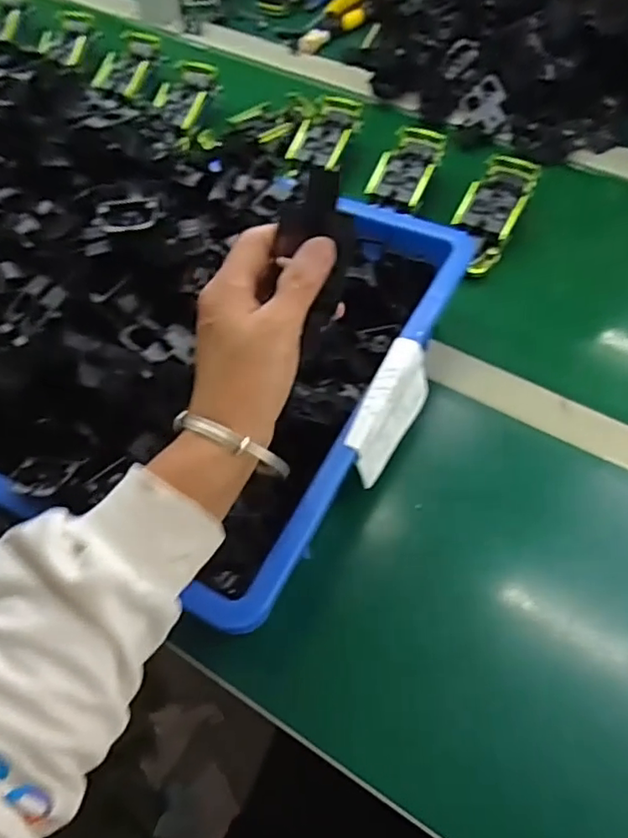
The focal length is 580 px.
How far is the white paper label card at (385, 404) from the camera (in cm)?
43.1
